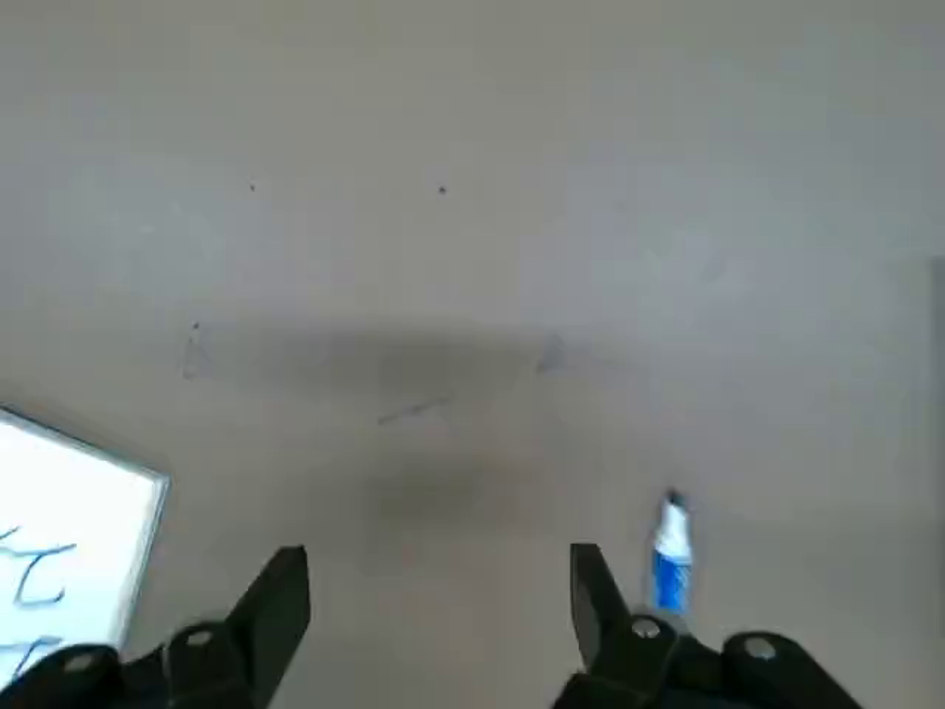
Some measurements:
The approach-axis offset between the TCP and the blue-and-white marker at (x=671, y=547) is 132 mm.
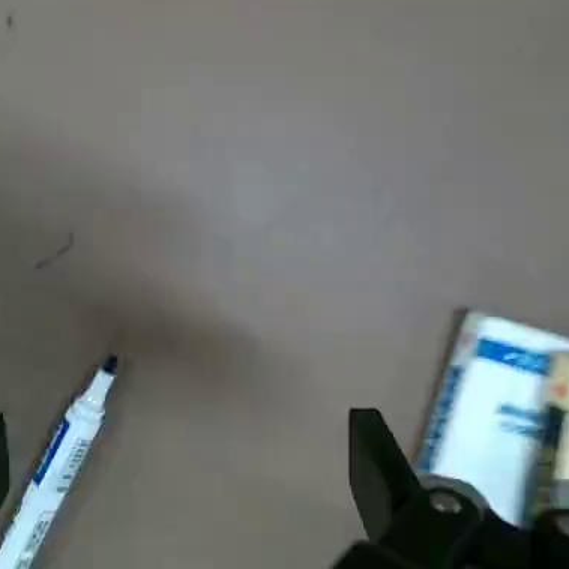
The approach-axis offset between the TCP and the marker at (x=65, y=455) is 70 mm.
